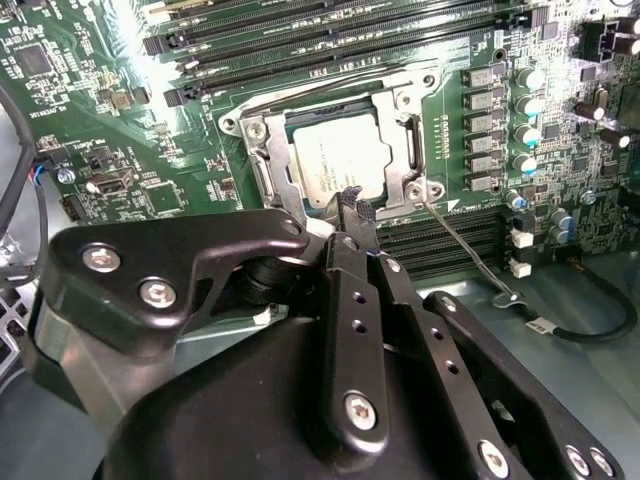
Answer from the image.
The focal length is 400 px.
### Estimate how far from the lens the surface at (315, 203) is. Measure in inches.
7.9 in.

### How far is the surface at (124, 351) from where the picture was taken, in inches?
2.7 in.

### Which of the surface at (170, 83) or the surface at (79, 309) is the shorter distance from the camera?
The surface at (79, 309).

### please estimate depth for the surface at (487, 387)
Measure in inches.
4.1 in.

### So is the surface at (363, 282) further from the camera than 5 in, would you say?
No.

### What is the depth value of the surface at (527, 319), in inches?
8.2 in.

